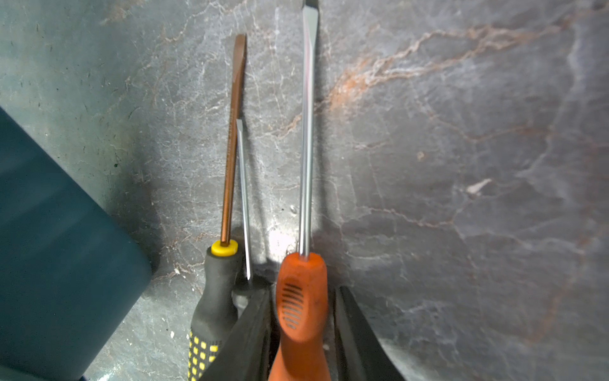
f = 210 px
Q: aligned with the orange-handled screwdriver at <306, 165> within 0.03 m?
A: Nope
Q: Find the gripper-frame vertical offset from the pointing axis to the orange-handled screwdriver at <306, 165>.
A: It's 5.4 cm up in the gripper's frame.
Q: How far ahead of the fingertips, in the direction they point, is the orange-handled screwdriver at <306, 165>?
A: The orange-handled screwdriver at <306, 165>: 2.3 cm.
